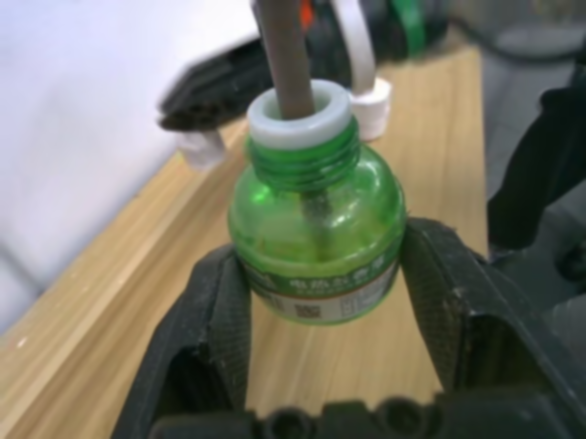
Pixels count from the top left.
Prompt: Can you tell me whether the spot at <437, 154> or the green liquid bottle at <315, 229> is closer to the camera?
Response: green liquid bottle at <315, 229>

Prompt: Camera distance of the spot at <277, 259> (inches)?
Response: 3.1

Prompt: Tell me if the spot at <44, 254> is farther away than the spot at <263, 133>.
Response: Yes

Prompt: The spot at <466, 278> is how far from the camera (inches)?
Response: 2.6

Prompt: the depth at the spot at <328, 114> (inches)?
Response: 2.7

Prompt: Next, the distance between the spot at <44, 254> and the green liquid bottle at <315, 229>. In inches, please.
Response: 10.3

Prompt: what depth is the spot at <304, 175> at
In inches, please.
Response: 2.8

